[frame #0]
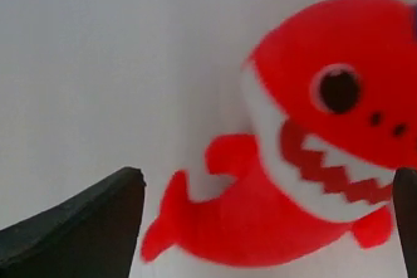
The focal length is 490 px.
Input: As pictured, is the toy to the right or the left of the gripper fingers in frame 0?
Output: Right.
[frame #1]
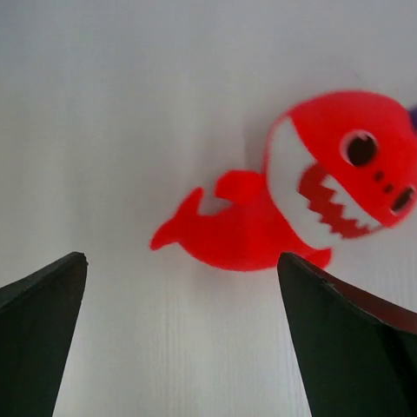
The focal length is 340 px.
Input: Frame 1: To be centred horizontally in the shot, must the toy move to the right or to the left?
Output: Left.
